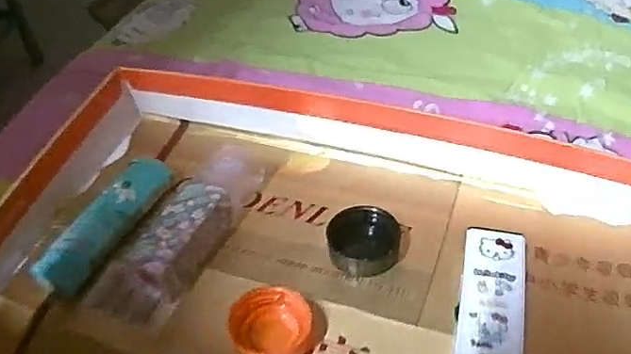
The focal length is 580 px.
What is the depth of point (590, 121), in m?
0.281
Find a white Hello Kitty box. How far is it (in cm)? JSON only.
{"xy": [491, 322], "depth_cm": 19.7}
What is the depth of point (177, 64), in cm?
35.4
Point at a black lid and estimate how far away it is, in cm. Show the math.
Pixel: (367, 237)
Edges: (326, 242), (404, 242)
Span in the image = 404 - 326 = 78 px
Real span ≈ 3.1 cm
Distance from the camera = focal length × real span / span in the image = 580 × 3.1 / 78 = 23.1 cm
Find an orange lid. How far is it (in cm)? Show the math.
Pixel: (270, 327)
Edges: (234, 346), (317, 305)
Span in the image = √((317 - 234)² + (346 - 305)²) = 93 px
Real span ≈ 3.4 cm
Distance from the camera = focal length × real span / span in the image = 580 × 3.4 / 93 = 21.2 cm
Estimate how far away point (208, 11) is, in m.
0.398
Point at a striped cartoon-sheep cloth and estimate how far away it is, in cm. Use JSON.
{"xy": [489, 11], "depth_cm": 35.8}
